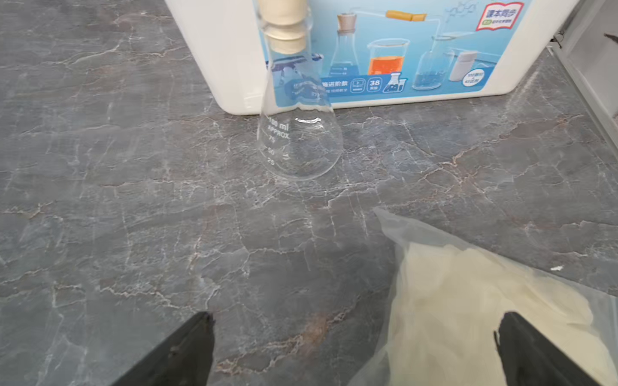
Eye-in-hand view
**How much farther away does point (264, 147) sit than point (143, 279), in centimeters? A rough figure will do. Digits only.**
4

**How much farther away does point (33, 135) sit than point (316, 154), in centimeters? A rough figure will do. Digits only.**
3

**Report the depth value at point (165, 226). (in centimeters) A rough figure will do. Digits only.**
21

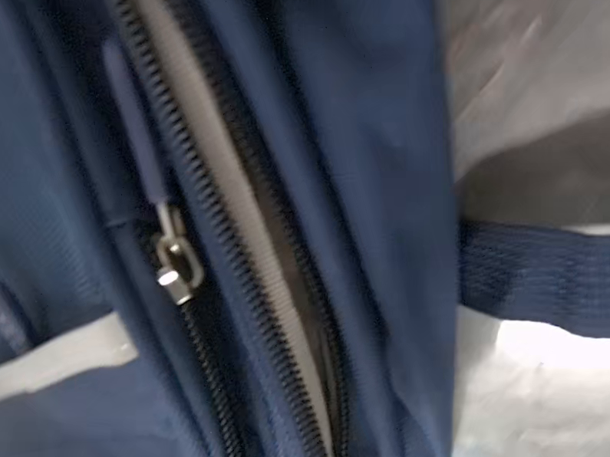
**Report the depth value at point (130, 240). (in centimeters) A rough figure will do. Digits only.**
11

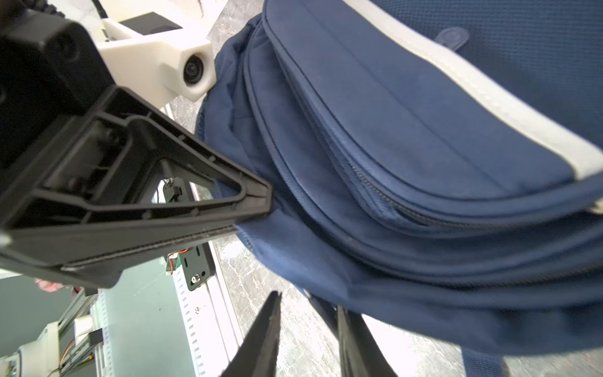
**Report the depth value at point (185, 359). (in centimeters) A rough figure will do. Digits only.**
38

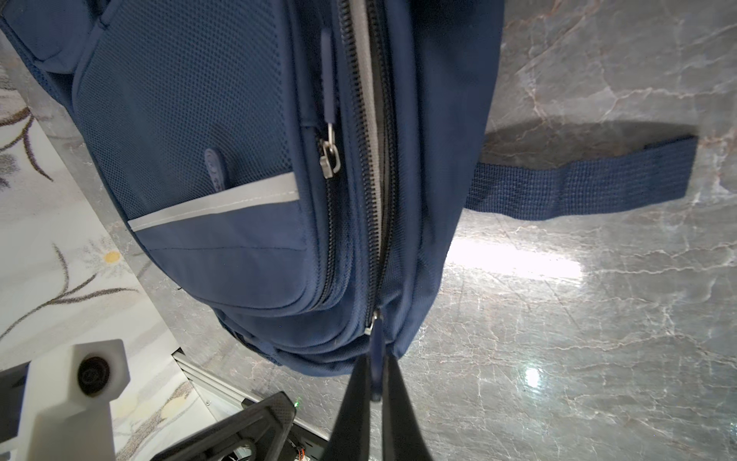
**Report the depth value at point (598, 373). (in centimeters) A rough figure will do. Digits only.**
16

